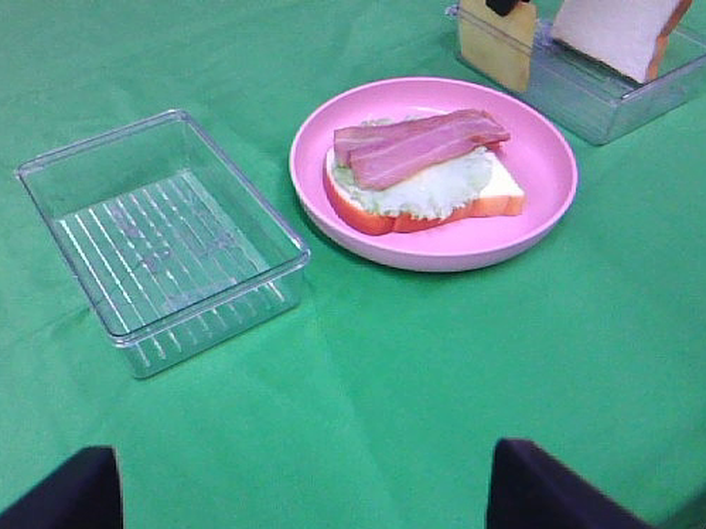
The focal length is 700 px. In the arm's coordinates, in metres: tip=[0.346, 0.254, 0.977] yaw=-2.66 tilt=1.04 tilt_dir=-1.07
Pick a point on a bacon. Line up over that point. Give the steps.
Bacon: pixel (384, 154)
Where the gripper would land: below the image
Gap right in the image ≈ 0.062 m
Gap up in the image ≈ 0.364 m
Image right, in the arm's axes = (cos(yaw), sin(yaw)) = (cos(-2.66), sin(-2.66)) = (-0.886, -0.463)
Image up, in the arm's axes = (-sin(yaw), cos(yaw)) = (0.463, -0.886)
Move = gap right * image right + gap up * image up = 0.062 * (-0.886, -0.463) + 0.364 * (0.463, -0.886) = (0.114, -0.351) m
Target = tip + move = (0.346, 0.254) + (0.114, -0.351) = (0.460, -0.097) m
Length of the move = sqrt(0.114^2 + (-0.351)^2) = 0.369 m
Lined up to begin with (within 0.02 m)? 0.369 >= 0.02, so no
